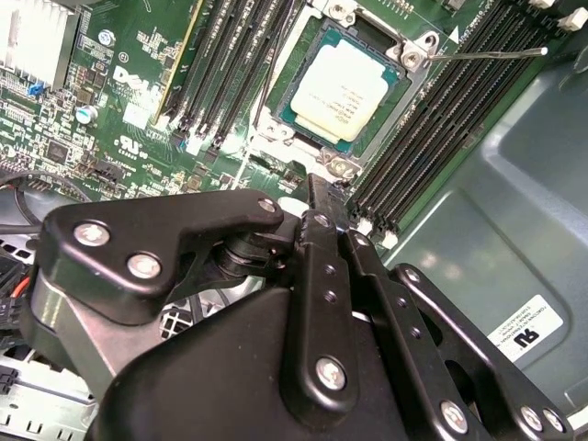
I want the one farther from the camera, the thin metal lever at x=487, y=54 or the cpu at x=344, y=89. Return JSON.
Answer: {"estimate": "cpu"}
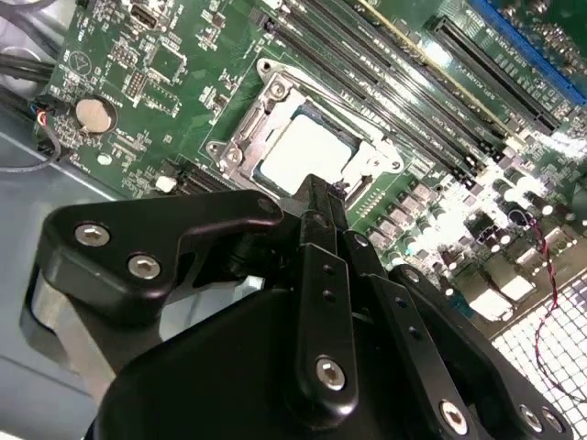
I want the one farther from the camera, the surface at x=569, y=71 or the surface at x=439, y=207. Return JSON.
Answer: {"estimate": "surface at x=439, y=207"}
